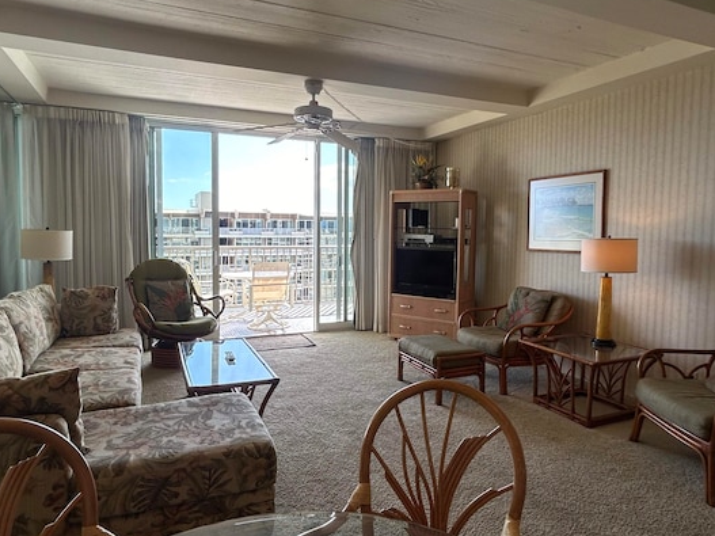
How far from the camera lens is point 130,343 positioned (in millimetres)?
3863

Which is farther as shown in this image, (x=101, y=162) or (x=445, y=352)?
(x=101, y=162)

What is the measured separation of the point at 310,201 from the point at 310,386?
2843 millimetres

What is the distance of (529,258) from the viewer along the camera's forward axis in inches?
192

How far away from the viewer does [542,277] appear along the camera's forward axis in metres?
4.73

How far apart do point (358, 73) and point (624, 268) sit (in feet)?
8.10

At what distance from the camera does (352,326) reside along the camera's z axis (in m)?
6.45

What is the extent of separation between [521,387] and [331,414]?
1.77 meters

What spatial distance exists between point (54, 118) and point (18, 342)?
2.68 metres

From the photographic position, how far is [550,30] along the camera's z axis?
119 inches

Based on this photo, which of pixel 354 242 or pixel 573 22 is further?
pixel 354 242

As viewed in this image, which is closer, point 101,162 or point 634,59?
point 634,59

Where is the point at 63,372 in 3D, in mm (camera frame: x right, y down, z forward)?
(-1079, 383, 1779)

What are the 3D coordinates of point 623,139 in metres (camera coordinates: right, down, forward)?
(2.16, -1.05, 3.86)

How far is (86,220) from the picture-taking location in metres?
4.90

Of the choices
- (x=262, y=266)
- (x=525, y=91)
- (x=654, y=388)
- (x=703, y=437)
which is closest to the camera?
(x=703, y=437)

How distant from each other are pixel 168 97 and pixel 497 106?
320cm

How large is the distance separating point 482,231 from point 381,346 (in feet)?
5.84

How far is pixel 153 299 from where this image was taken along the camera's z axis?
187 inches

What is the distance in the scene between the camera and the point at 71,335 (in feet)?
13.4

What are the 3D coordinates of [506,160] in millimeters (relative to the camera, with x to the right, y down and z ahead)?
(1615, -1160, 5164)

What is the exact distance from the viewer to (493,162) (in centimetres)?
537

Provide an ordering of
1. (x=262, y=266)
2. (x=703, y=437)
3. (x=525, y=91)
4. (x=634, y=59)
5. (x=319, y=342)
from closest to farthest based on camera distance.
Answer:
(x=703, y=437)
(x=634, y=59)
(x=525, y=91)
(x=319, y=342)
(x=262, y=266)
